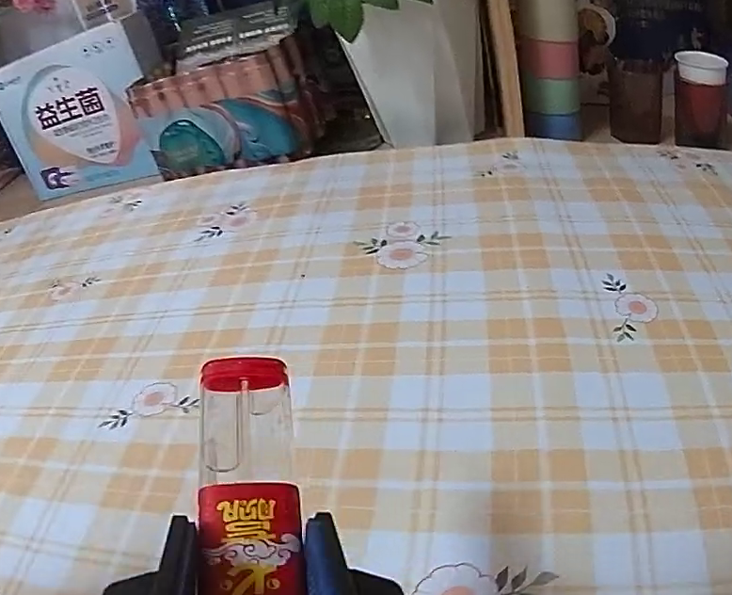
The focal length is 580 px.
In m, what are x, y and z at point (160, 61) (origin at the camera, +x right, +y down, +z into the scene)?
(-0.272, -0.345, 0.742)

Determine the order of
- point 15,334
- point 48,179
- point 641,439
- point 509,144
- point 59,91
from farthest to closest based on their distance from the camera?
point 48,179 > point 59,91 > point 509,144 > point 15,334 > point 641,439

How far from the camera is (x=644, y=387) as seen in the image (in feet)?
0.993

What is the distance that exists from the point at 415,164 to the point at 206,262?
0.768 feet

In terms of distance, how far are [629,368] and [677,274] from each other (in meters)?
0.114

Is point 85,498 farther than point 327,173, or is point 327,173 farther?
point 327,173

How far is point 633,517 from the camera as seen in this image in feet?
0.784

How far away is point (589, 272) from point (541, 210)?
95mm

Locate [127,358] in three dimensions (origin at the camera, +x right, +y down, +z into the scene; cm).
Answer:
(-17.2, 4.2, 39.3)

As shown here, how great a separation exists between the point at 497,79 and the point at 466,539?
1.758 feet

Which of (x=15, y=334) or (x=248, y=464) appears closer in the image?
(x=248, y=464)

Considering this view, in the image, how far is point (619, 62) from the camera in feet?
1.977

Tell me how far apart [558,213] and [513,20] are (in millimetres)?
247

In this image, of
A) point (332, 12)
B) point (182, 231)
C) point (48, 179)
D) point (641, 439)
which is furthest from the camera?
point (48, 179)

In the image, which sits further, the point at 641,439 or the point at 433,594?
the point at 641,439

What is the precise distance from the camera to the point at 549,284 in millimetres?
388

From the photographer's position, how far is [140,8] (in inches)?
29.51

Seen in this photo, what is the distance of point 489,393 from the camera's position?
1.037 feet

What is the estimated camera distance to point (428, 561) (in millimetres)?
238

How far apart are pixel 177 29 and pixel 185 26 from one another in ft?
0.049

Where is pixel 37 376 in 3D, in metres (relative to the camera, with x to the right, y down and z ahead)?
(-0.253, 0.056, 0.396)

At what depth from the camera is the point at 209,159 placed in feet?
2.220

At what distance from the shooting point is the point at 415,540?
0.249 meters
